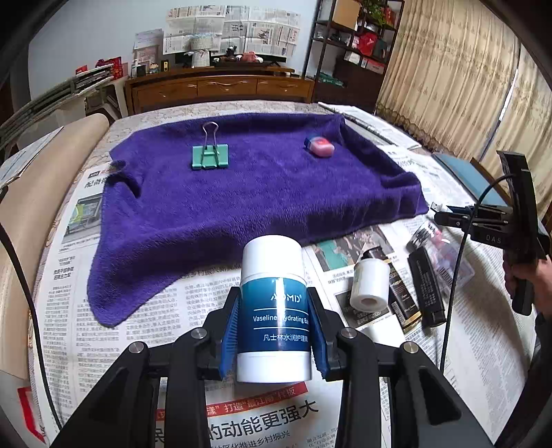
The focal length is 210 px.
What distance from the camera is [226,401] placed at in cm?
9.6

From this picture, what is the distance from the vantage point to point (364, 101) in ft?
6.923

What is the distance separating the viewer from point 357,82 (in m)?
1.884

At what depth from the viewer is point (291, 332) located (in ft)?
0.280

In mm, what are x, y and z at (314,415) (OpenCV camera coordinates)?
(26, 108, 95)

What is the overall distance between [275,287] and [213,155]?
18.4 cm

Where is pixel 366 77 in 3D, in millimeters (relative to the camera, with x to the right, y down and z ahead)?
(1143, -1989, 1833)

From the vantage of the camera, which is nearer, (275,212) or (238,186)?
(275,212)

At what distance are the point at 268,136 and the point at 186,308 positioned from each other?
0.875 feet

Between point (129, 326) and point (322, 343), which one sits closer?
point (322, 343)

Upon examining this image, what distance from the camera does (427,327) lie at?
0.455 ft

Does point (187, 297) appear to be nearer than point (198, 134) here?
Yes

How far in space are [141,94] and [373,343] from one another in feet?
7.049

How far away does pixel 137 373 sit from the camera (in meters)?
0.050

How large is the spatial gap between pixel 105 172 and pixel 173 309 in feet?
0.753

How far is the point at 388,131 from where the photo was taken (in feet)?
1.514

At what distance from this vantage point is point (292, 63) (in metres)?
1.759

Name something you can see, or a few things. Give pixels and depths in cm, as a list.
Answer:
- black bar (425, 285): 15.1 cm
- white roll (369, 285): 13.1 cm
- green binder clip (210, 156): 21.9 cm
- purple towel (242, 192): 20.3 cm
